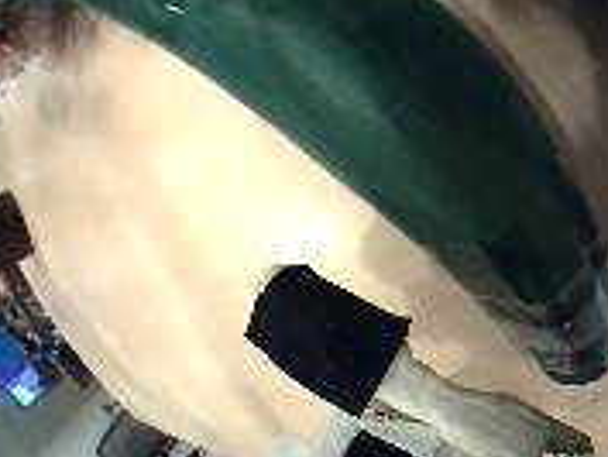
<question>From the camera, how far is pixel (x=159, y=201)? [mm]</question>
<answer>~116 mm</answer>
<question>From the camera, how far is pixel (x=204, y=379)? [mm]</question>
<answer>~179 mm</answer>
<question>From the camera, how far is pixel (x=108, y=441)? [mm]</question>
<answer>~1219 mm</answer>
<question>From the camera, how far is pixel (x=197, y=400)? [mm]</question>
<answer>~210 mm</answer>
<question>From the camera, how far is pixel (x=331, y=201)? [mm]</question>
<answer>~85 mm</answer>
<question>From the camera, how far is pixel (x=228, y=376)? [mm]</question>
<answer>~159 mm</answer>
